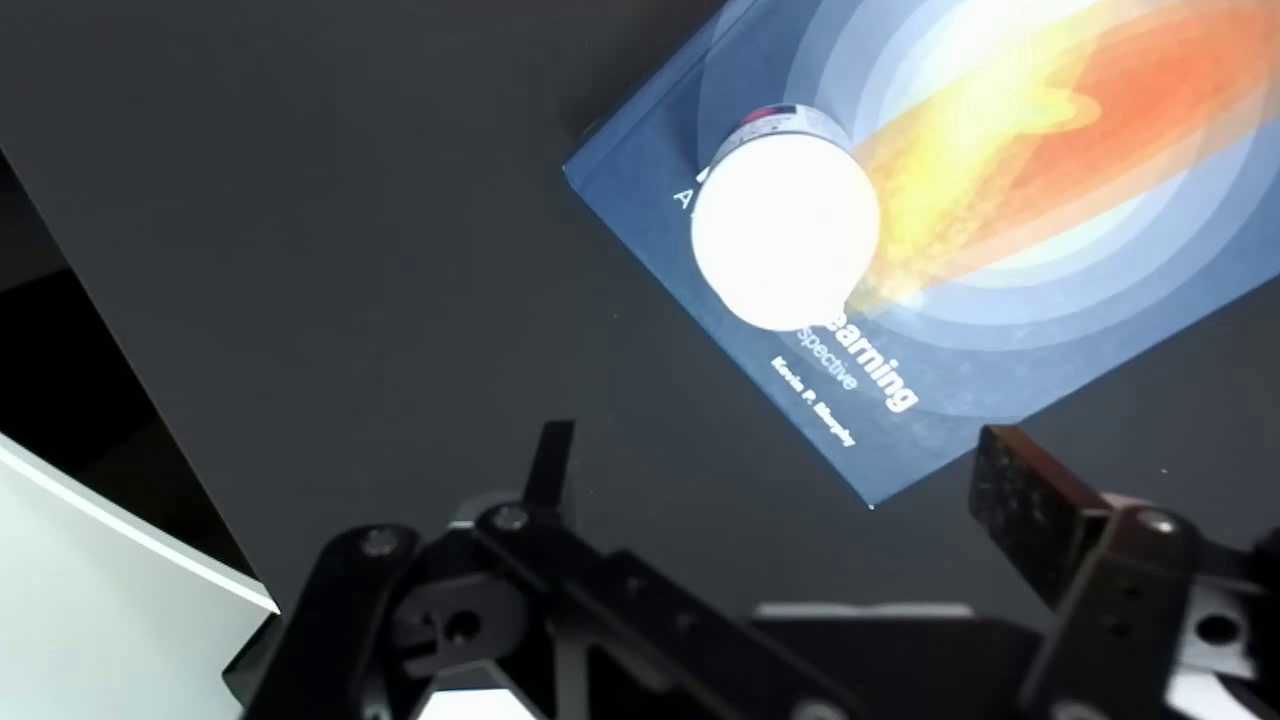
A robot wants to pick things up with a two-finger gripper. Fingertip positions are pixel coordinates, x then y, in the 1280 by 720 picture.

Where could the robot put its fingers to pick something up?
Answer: [[661, 217], [916, 210]]

